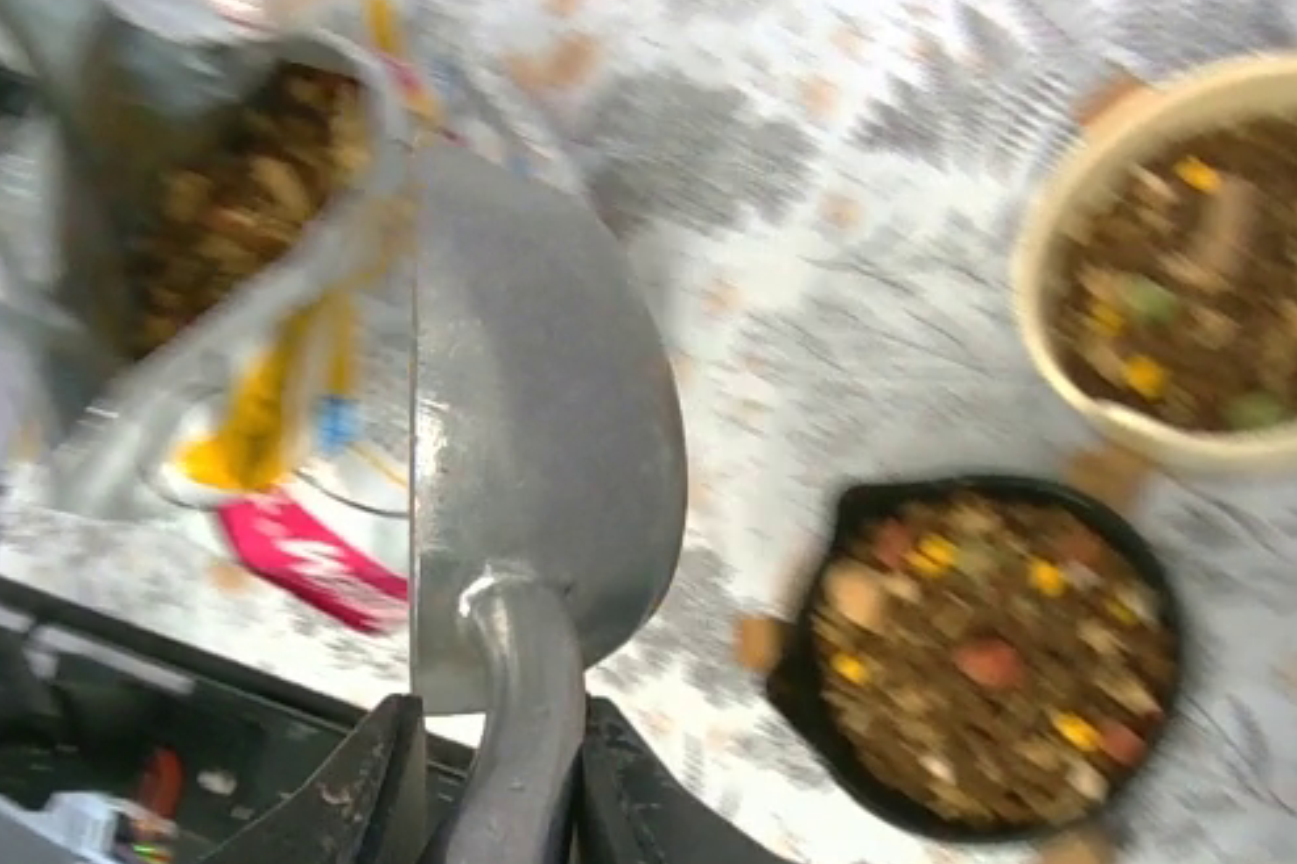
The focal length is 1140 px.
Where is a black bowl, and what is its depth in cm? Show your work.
Pixel: (872, 502)
Edges: (917, 834), (1055, 485)
Span in the image = sqrt((1055 - 917)^2 + (834 - 485)^2) = 375 px
Physical span: about 12.5 cm
Depth = focal length * physical span / span in the image = 1140 * 12.5 / 375 = 38.0 cm
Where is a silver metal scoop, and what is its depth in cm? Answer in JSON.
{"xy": [550, 424], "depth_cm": 15.2}
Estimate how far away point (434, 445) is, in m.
0.15
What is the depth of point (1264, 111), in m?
0.36
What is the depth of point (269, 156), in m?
0.42
